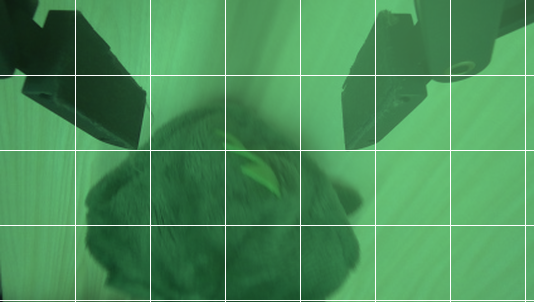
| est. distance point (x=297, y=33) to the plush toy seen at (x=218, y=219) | 10.7 centimeters |
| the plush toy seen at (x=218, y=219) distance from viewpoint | 12.0 centimeters |
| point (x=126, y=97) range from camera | 8.9 centimeters |
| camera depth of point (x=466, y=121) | 17.1 centimeters |
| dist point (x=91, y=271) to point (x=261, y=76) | 22.3 centimeters |
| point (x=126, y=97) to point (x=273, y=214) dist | 7.5 centimeters |
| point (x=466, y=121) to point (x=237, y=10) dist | 15.5 centimeters |
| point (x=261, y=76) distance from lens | 16.1 centimeters |
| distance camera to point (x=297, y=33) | 15.1 centimeters |
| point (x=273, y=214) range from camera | 12.3 centimeters |
